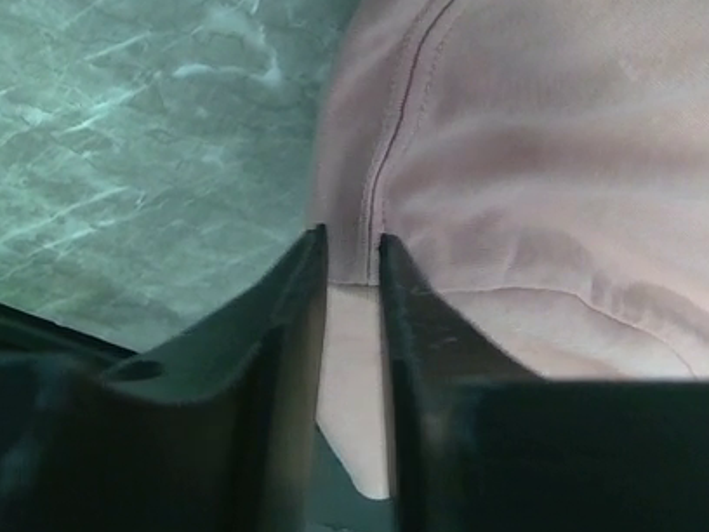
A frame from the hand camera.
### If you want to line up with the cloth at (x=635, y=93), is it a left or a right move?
Right, judging by the image.

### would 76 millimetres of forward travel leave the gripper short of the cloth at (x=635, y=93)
no

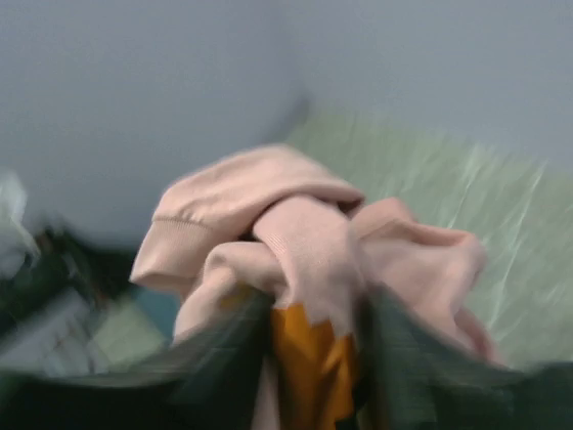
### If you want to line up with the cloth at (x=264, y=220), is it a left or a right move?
Left, judging by the image.

